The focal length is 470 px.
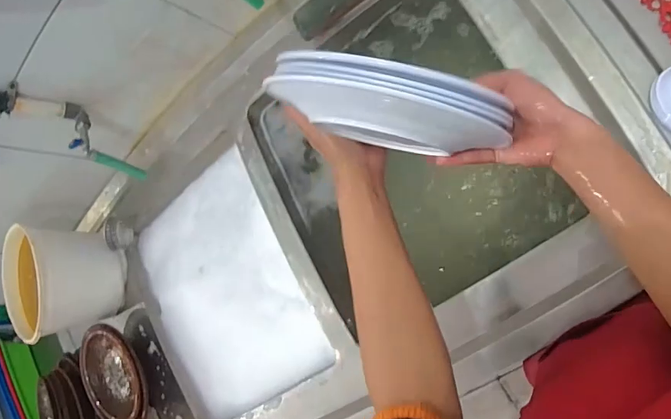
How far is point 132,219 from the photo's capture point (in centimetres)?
99.4

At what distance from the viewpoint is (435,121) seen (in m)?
0.37

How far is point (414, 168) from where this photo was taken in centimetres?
73.5

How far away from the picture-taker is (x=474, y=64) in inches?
26.80

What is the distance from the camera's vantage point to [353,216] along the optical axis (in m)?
0.47

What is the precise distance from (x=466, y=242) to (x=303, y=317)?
331 mm

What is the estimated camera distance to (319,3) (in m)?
0.71

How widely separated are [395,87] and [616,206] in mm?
211

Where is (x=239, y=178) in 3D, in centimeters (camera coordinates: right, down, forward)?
(-18.7, -5.8, 89.6)

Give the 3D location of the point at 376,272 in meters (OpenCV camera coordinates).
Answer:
(0.039, 0.059, 0.448)

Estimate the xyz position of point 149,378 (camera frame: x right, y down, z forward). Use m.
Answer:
(-0.449, 0.364, 0.976)

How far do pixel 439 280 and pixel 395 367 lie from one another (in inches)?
10.72

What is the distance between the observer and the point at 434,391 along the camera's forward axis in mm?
396

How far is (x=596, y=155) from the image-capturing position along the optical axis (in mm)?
358

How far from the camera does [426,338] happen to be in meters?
0.42
